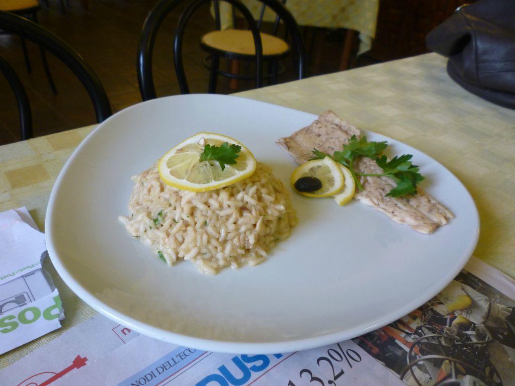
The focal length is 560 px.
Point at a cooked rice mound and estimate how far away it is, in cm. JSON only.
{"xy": [210, 219], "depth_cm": 36.5}
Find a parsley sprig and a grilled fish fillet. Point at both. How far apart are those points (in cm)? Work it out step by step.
Parsley sprig: at (389, 167), depth ≈ 42.1 cm
Grilled fish fillet: at (372, 186), depth ≈ 42.2 cm
Gap across the image ≈ 1.9 cm
Depth gap = 42.2 − 42.1 = 0.1 cm
Total distance = √(gap across the image² + depth gap²) = √(1.9² + 0.1²) = 1.9 cm
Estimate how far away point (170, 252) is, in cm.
35.0
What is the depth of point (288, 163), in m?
0.461
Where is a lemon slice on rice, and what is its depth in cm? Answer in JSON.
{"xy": [206, 171], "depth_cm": 36.5}
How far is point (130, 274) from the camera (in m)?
0.333
